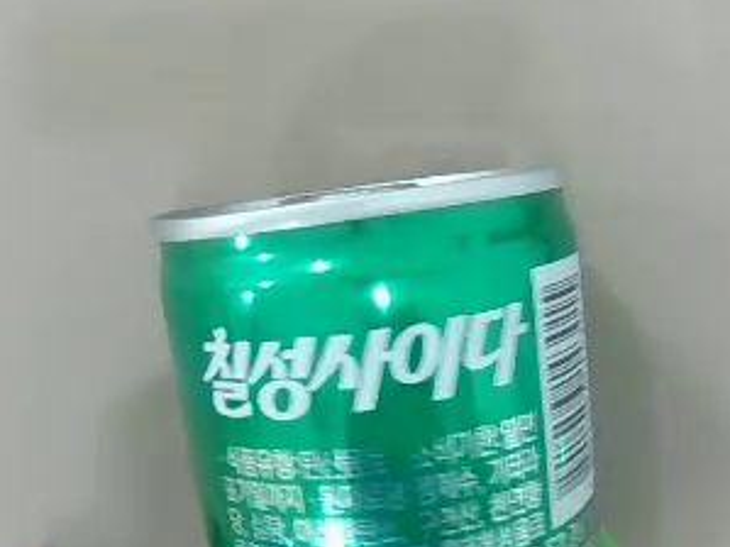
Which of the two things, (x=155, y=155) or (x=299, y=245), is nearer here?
(x=299, y=245)

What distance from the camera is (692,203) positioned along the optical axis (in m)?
0.14

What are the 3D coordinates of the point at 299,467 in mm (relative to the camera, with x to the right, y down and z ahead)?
(-6, 19, 87)

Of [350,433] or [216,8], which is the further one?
[216,8]

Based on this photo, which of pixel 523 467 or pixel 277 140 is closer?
pixel 523 467

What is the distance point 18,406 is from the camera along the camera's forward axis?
13.8 cm

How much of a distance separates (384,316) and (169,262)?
0.03m

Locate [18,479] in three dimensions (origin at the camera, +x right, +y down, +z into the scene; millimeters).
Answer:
(-59, 35, 139)

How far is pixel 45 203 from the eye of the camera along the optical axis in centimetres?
13.4

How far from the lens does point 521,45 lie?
13.4cm

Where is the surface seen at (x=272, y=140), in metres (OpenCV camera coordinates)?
(-0.014, -0.021, 0.135)

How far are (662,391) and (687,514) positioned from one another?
23 mm

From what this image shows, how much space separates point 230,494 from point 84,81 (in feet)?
0.24

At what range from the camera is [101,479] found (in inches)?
5.51

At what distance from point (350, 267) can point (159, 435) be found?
6.9 centimetres

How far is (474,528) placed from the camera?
0.09 meters

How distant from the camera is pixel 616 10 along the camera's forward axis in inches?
5.27

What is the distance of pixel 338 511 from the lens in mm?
87

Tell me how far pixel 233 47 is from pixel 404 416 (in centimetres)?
7.2

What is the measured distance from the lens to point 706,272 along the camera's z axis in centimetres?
13.9
